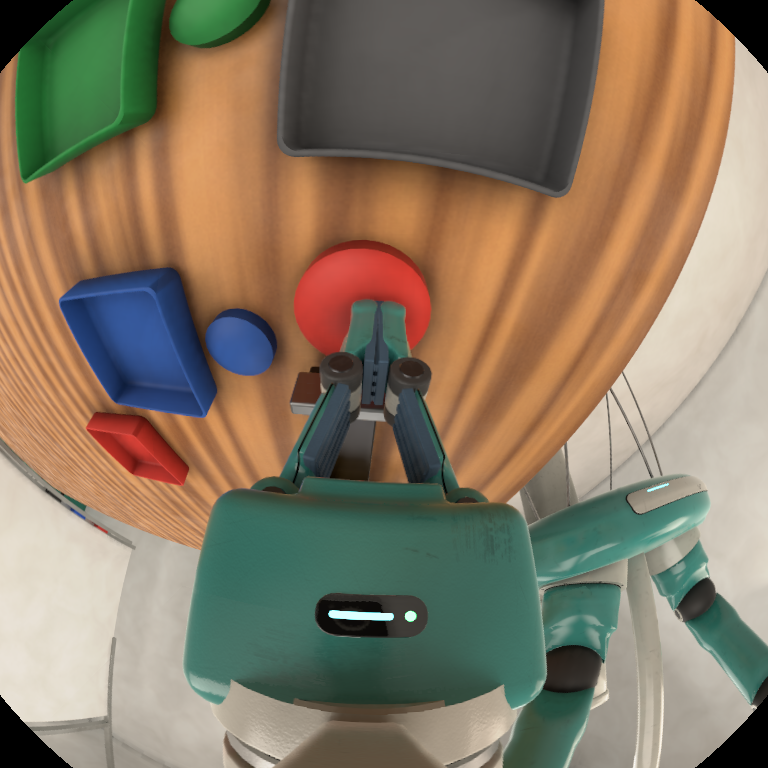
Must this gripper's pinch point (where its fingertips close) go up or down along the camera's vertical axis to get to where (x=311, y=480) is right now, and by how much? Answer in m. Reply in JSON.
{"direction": "down", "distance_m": 0.042}

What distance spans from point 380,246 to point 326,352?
6.5 centimetres

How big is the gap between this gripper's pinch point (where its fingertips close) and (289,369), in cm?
8.9

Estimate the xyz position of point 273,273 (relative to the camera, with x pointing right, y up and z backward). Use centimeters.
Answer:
(-6.0, 6.0, -14.7)

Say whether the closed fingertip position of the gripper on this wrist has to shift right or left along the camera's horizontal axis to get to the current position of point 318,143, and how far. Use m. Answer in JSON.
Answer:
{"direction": "left", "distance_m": 0.025}

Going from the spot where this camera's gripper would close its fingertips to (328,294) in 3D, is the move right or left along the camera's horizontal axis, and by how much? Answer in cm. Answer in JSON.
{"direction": "left", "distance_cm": 2.3}

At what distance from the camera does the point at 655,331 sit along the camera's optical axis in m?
1.01

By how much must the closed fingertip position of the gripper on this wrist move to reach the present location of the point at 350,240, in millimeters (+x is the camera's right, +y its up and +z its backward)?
(-13, 50, 0)

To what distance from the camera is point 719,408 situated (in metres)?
1.03

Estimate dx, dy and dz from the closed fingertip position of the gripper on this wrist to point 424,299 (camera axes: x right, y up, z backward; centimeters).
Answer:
(2.3, 2.0, -0.7)

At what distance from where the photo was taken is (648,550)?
342 mm

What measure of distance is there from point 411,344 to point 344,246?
62 mm

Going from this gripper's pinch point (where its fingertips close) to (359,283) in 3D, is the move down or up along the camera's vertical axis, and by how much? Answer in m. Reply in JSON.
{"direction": "up", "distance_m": 0.025}

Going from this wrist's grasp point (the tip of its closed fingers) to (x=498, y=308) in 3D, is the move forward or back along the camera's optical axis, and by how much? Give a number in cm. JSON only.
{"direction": "forward", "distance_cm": 2.6}

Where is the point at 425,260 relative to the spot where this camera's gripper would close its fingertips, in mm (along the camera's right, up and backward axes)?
(25, 42, -8)

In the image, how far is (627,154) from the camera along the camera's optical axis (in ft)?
0.27

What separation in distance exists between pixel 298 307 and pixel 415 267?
0.06 meters

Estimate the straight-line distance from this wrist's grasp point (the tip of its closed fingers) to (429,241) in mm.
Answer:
56

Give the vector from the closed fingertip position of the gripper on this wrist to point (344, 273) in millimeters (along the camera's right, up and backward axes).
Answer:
(-15, 29, 6)

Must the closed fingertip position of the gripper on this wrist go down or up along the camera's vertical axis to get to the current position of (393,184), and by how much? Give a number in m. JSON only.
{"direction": "up", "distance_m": 0.070}
